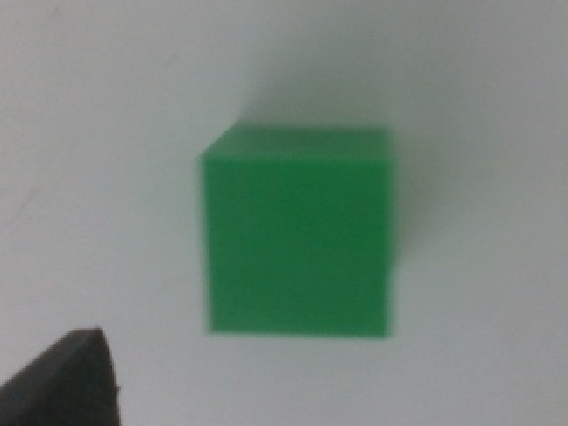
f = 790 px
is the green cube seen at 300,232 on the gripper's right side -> no
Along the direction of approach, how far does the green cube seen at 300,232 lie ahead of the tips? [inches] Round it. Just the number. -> 3
